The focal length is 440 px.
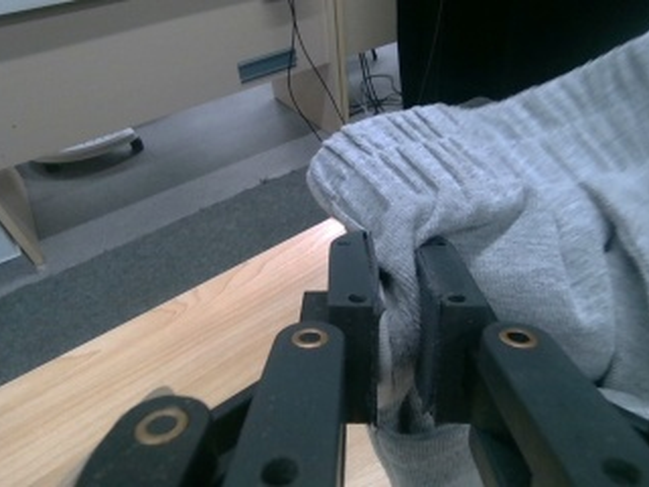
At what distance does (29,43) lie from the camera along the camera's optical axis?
43.71 inches

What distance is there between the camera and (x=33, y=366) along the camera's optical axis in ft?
3.67

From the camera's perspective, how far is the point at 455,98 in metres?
1.49

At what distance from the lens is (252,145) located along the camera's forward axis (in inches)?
71.50

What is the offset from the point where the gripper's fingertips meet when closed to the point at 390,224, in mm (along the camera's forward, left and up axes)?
(8, -4, 13)

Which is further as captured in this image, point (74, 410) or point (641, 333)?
point (74, 410)

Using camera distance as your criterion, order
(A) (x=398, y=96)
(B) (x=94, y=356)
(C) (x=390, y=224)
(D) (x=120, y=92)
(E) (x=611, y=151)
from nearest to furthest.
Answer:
(C) (x=390, y=224) → (E) (x=611, y=151) → (B) (x=94, y=356) → (D) (x=120, y=92) → (A) (x=398, y=96)

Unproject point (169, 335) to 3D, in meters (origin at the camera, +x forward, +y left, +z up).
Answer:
(0.399, 0.138, -0.083)

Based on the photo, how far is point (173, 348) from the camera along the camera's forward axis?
0.39 m

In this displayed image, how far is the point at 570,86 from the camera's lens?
183 millimetres

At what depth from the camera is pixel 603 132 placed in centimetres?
17.4

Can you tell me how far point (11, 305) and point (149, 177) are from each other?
2.103 feet

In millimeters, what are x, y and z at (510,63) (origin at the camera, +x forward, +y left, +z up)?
(1319, -570, 551)

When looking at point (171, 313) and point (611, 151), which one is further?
point (171, 313)

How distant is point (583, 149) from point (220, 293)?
0.34 metres

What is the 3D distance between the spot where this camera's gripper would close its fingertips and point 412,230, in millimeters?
16

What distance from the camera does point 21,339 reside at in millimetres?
1184

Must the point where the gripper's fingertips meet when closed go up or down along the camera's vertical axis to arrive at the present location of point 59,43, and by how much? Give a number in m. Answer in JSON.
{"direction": "up", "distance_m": 0.516}

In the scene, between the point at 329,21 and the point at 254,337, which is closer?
the point at 254,337

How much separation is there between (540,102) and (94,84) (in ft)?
4.38

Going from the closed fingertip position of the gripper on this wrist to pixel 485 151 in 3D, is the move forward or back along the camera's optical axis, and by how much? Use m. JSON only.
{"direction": "forward", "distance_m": 0.048}

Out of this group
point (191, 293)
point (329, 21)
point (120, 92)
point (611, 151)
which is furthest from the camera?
point (329, 21)

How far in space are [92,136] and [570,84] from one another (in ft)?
4.58

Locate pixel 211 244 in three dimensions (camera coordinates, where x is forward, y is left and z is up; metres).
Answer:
(1.390, 0.349, -0.003)

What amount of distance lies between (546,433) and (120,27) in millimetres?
1403

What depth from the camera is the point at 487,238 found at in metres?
0.13

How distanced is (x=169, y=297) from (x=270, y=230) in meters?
0.36
